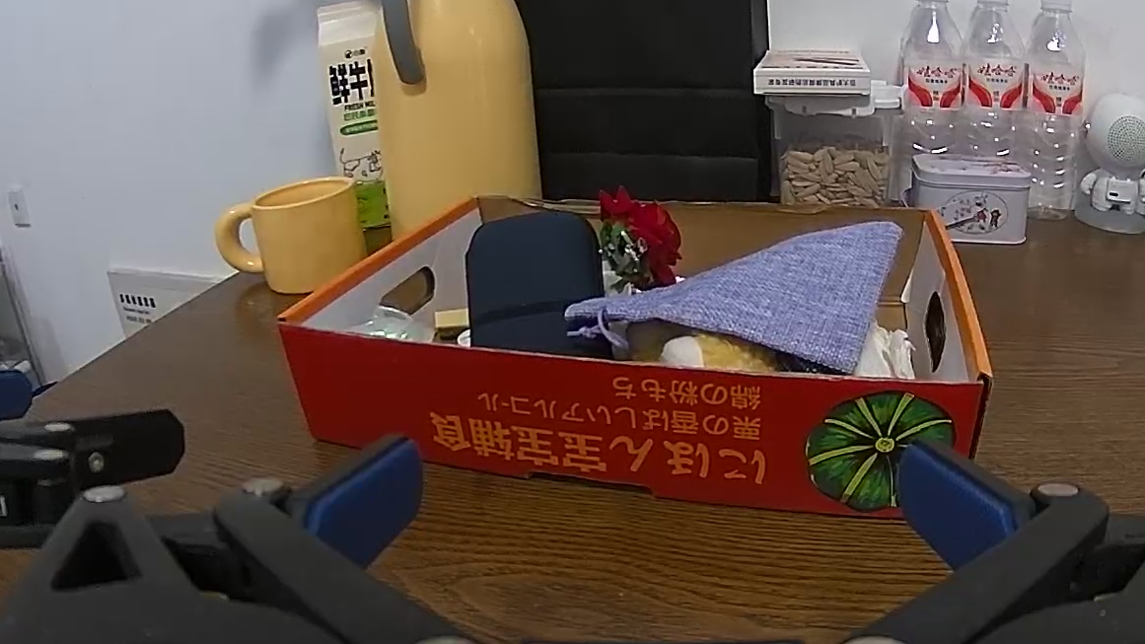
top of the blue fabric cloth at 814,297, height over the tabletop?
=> About 96 millimetres
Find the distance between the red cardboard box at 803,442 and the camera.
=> About 277 millimetres
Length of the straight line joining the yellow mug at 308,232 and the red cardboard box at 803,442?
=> About 440 millimetres
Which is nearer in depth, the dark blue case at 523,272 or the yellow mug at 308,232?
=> The dark blue case
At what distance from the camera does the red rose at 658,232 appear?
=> About 372 millimetres
